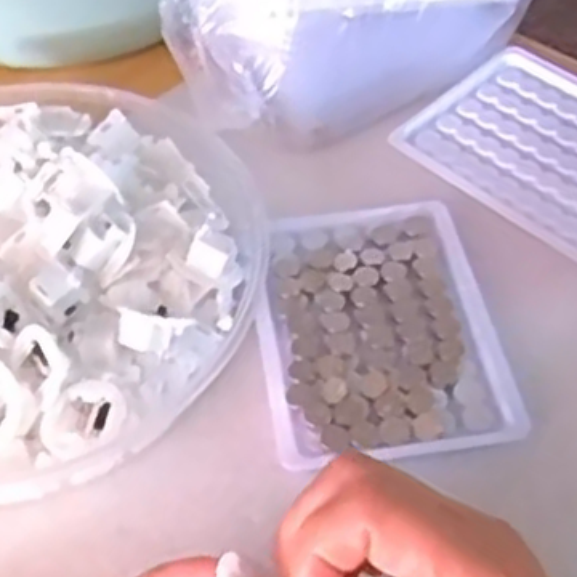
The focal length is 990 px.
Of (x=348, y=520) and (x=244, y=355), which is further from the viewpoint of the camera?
(x=244, y=355)

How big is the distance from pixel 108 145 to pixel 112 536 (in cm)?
18.6

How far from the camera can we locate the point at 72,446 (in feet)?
1.232

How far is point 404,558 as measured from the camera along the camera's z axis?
276 mm

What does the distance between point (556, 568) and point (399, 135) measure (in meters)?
0.207

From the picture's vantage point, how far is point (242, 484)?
0.393m

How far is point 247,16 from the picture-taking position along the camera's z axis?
452 millimetres

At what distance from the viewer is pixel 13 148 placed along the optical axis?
467mm

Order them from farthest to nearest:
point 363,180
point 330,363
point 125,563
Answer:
point 363,180 → point 330,363 → point 125,563

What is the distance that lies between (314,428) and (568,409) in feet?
0.334

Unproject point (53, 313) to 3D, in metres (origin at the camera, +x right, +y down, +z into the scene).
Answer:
(-0.098, 0.010, 0.413)

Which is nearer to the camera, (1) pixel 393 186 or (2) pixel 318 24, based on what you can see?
(2) pixel 318 24

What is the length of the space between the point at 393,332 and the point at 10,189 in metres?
0.187

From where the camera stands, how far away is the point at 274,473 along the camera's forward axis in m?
0.394

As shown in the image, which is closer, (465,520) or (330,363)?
(465,520)

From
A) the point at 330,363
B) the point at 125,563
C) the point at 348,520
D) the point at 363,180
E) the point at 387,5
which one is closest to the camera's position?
the point at 348,520

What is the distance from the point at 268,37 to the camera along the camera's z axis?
1.485 feet

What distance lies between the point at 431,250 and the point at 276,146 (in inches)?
4.11

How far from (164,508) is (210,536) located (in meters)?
0.022

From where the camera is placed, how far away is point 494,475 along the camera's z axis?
388 mm

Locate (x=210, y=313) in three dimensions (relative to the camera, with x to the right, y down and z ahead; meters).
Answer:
(-0.034, 0.011, 0.430)

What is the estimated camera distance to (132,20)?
522 millimetres

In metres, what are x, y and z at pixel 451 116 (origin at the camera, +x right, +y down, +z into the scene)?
(0.080, -0.085, 0.490)
